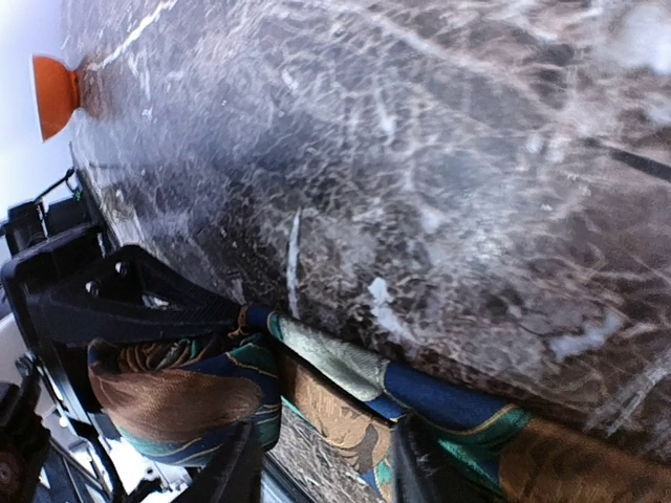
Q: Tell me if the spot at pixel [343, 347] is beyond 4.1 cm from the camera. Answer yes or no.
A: yes
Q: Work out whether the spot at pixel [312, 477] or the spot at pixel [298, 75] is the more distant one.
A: the spot at pixel [312, 477]
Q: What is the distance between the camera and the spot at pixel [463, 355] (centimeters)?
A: 7.3 cm
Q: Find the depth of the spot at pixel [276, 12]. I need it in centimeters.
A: 7.8 cm
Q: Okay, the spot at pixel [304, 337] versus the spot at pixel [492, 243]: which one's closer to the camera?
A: the spot at pixel [492, 243]
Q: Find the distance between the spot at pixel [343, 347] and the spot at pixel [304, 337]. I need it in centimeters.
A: 1.4 cm
